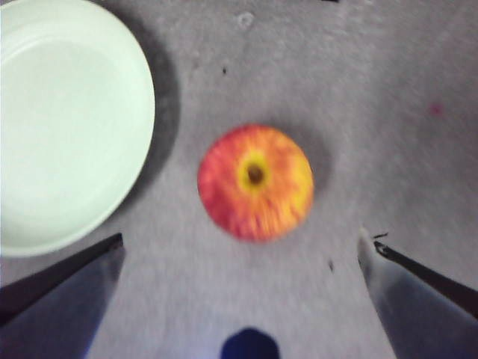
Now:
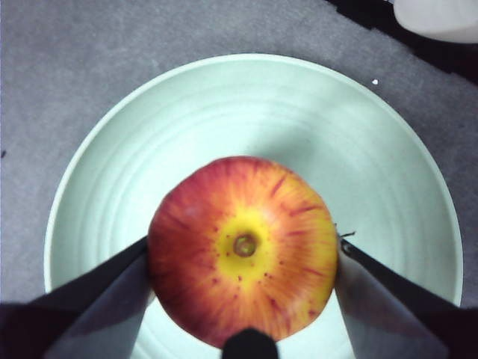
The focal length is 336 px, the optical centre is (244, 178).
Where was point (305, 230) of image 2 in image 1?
moved
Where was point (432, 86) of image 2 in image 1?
out of view
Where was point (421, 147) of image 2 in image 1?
[117, 22]
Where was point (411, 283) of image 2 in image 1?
on the gripper
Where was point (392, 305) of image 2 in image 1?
on the gripper
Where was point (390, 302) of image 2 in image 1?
on the gripper
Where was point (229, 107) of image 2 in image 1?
[16, 48]
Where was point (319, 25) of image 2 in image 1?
out of view
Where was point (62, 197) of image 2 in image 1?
out of view
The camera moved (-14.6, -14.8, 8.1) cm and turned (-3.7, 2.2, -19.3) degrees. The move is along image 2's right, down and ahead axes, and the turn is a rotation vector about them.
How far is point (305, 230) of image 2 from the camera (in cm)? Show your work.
Same point in image 1: it moved, so can't triangulate
Depth ≈ 10.8 cm
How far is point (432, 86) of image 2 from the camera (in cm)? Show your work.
Same point in image 1: out of view, so can't triangulate
Depth ≈ 19.5 cm
